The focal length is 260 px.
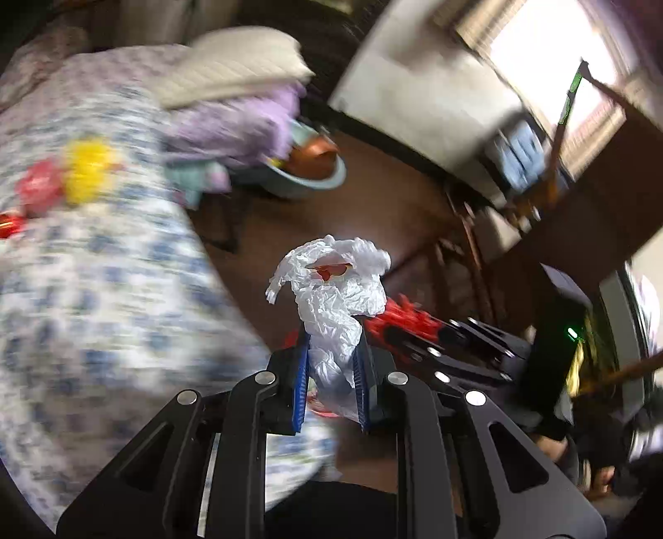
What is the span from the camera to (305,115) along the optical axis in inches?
42.21

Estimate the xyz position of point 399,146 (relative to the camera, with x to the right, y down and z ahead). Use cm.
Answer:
(42.7, -75.4, 146.3)

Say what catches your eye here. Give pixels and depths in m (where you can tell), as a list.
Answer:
- red netting (402, 319): 0.214 m
- crumpled white plastic bag (336, 290)

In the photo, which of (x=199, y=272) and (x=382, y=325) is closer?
(x=199, y=272)

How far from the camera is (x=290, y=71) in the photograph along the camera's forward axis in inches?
14.62

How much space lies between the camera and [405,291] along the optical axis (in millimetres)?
977

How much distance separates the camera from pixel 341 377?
103 mm

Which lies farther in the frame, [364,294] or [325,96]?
[325,96]

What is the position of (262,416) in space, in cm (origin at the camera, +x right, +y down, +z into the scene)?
(-2.0, 4.5, 6.4)

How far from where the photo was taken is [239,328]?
0.517 feet

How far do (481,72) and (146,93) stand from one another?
159.2 cm

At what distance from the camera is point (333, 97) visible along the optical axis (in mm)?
1001

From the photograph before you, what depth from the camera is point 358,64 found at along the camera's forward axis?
103.9 centimetres

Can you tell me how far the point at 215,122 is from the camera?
14.51 inches

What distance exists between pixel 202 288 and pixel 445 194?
1779 millimetres

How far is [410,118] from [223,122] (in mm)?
1307

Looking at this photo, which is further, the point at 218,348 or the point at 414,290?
the point at 414,290

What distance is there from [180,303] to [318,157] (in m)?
0.78
